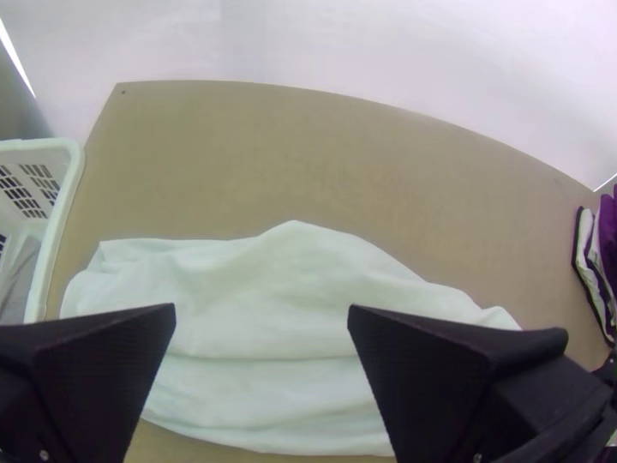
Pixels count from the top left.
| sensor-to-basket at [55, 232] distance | 25 cm. |
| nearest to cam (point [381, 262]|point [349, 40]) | Point [381, 262]. |
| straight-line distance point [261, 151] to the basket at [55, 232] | 27 cm. |
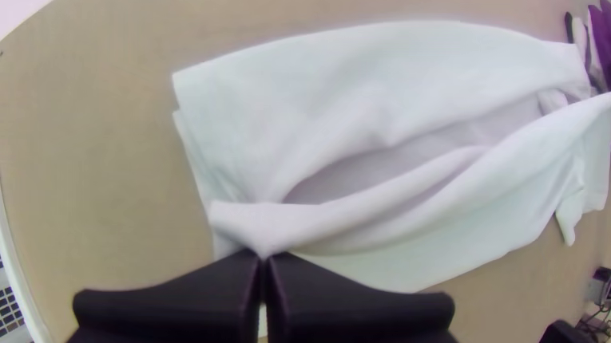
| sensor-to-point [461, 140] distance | 22 cm. |
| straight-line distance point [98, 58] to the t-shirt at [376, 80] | 24 cm. |
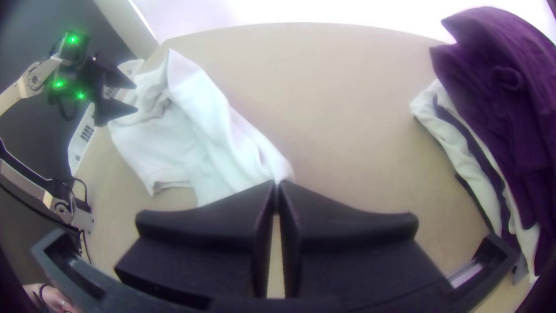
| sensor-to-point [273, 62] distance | 37 cm. |
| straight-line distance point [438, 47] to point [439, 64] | 2 cm. |
